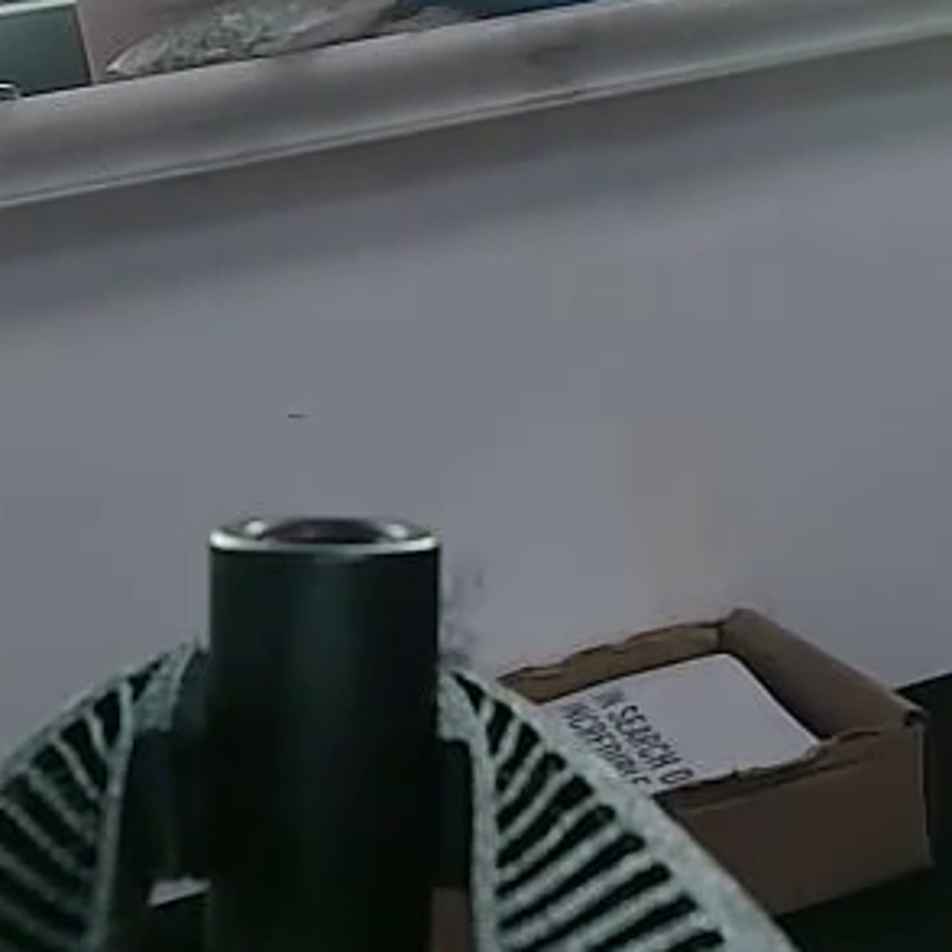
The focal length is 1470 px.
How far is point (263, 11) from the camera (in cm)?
46.6
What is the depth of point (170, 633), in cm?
50.7
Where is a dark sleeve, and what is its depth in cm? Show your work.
Pixel: (322, 623)
Endpoints: (188, 751), (437, 770)
Span in the image = √((437 − 188)² + (770 − 751)²) = 250 px
True span ≈ 2.2 cm
Depth = focal length × true span ÷ span in the image = 1470 × 2.2 ÷ 250 = 12.9 cm
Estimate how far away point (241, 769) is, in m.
0.13
